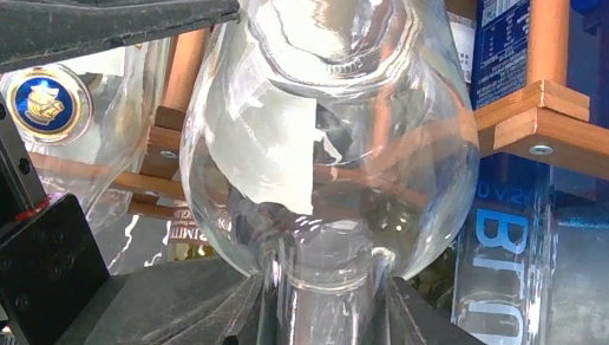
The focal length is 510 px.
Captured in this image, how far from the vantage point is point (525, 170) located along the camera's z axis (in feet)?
0.88

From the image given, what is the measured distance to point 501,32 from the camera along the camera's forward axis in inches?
9.87

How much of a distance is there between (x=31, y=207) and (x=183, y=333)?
0.11 metres

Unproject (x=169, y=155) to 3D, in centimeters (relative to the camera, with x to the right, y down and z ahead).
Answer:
(-5.9, -0.7, 23.0)

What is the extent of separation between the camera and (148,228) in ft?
1.73

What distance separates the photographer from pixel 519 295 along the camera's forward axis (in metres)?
0.25

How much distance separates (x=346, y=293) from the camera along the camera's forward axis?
121 mm

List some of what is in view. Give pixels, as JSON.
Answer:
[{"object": "clear wine bottle", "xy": [328, 130]}, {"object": "square blue bottle", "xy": [552, 236]}]

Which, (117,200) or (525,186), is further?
(117,200)

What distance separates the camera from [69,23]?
0.434ft

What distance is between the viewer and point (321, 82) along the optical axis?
14.0cm

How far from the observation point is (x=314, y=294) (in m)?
0.12

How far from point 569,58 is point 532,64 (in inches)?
3.10

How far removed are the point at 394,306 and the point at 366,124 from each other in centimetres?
5.0

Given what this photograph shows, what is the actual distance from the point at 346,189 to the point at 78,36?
3.03 inches

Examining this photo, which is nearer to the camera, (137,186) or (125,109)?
(125,109)

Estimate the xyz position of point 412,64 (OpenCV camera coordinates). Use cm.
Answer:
(3.1, -3.1, 14.8)

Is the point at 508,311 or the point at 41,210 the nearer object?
the point at 41,210
